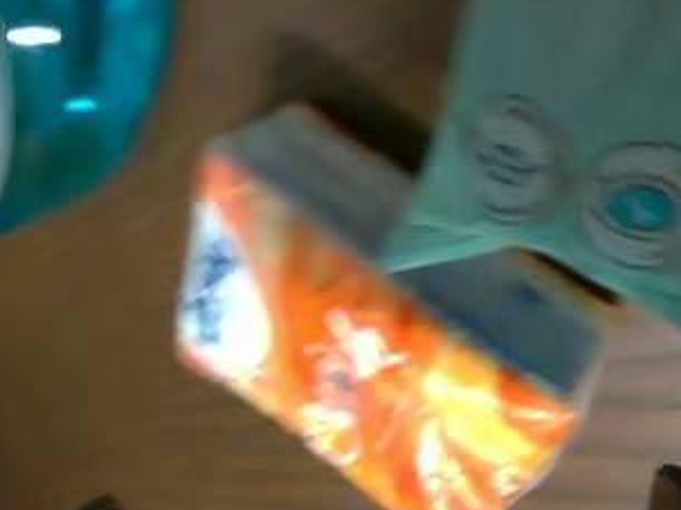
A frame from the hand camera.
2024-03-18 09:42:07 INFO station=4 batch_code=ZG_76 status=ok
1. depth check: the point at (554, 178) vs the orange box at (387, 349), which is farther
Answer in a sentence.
The orange box at (387, 349) is farther.
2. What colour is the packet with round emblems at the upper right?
The packet is pale mint green.
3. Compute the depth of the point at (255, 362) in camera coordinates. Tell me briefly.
Approximately 13.4 cm.
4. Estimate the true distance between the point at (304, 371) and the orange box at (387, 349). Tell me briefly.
About 1.9 cm.
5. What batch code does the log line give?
ZG_76
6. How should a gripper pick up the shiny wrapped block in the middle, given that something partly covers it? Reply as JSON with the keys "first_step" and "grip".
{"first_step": "move aside the packet lying over it", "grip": "hold it gently by two opposite sides, as the glossy wrapping may be slippery"}
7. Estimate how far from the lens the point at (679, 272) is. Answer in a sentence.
It's roughly 7.5 cm from the lens.
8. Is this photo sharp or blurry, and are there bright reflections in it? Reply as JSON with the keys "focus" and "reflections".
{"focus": "blurry", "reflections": true}
